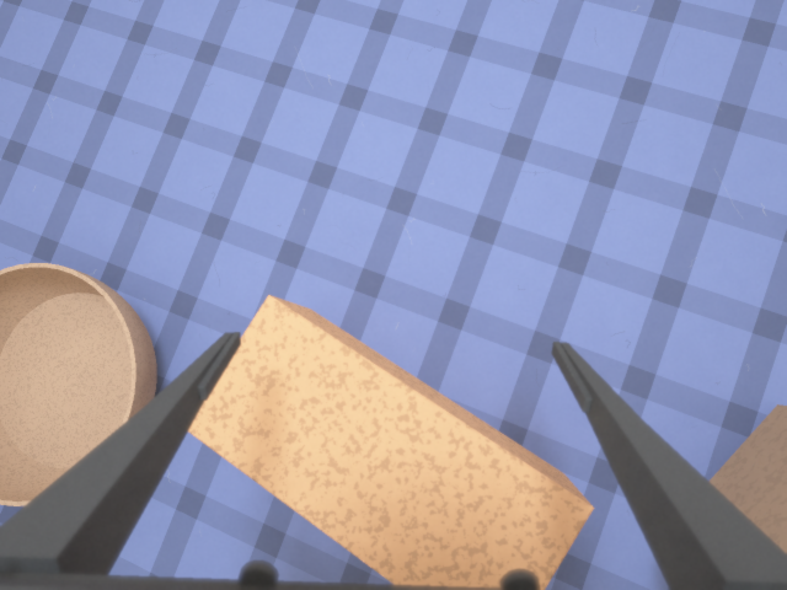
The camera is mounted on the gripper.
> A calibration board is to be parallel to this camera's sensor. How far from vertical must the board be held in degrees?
79
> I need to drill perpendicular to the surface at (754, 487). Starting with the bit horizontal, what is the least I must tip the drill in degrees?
0
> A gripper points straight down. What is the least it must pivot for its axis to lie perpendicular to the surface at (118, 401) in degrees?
0
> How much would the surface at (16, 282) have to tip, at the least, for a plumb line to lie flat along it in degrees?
11
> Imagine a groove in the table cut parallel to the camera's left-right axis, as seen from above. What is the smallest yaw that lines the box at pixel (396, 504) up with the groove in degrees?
33
